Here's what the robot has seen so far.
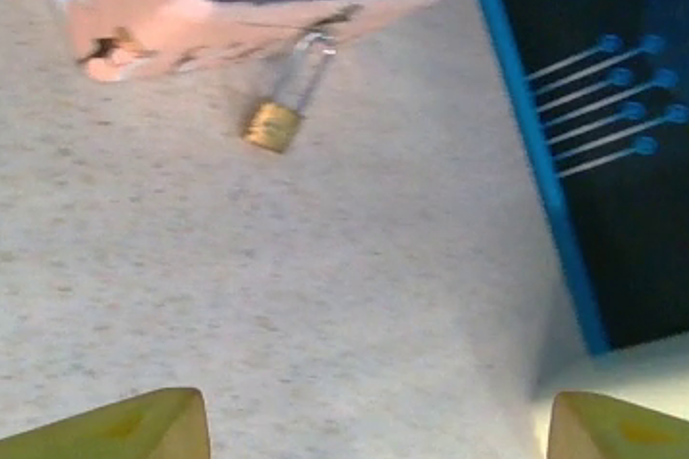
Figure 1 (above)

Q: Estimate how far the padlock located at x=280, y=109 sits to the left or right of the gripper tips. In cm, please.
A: Left: 5.5 cm
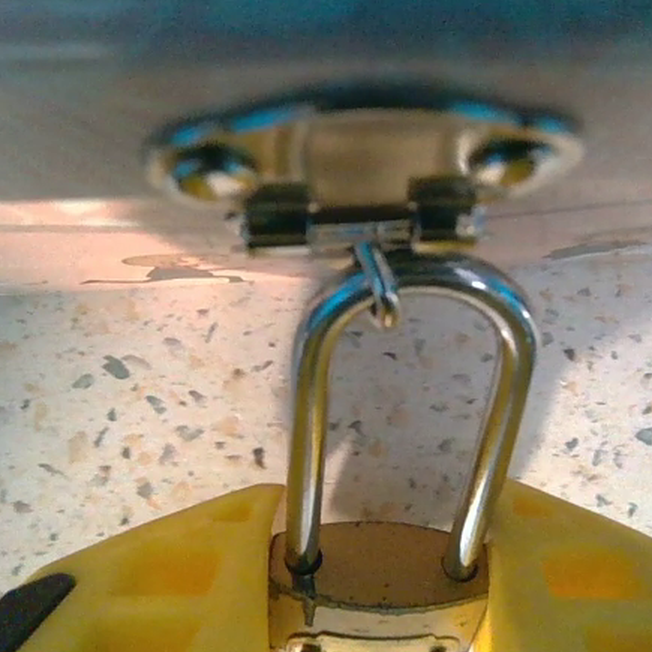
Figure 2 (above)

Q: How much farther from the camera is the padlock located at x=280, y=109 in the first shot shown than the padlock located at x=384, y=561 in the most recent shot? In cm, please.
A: 34.4 cm
